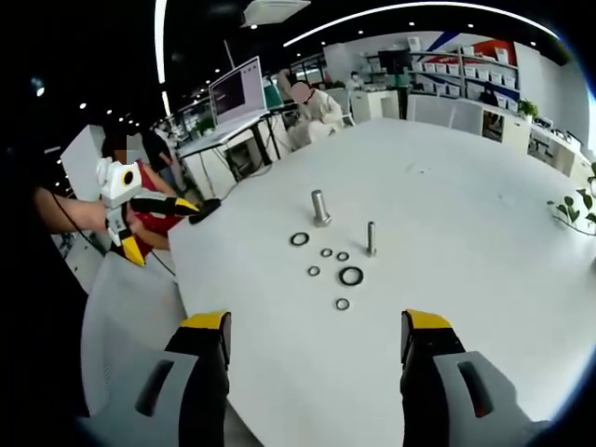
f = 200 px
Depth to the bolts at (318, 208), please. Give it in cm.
Seen from the camera, the bolts at (318, 208) lies at a depth of 34.2 cm.
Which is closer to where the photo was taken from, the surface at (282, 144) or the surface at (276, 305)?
Between the surface at (282, 144) and the surface at (276, 305), the one more in the foreground is the surface at (276, 305).
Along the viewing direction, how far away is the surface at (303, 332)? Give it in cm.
The surface at (303, 332) appears at a camera distance of 22.2 cm.
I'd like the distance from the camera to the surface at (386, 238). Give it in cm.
Along the camera's viewing axis, the surface at (386, 238) is 30.4 cm out.
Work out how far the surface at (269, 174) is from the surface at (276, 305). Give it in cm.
Taking depth into account, the surface at (269, 174) and the surface at (276, 305) are 46.6 cm apart.
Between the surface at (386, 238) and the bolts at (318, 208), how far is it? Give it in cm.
Going straight from the bolts at (318, 208) to the surface at (386, 238) covers 12.7 cm.
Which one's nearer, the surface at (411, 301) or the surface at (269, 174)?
Between the surface at (269, 174) and the surface at (411, 301), the nearer to the camera turns out to be the surface at (411, 301).
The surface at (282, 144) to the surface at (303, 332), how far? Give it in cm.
In the real scene, the surface at (282, 144) and the surface at (303, 332) are separated by 237.8 cm, point to point.
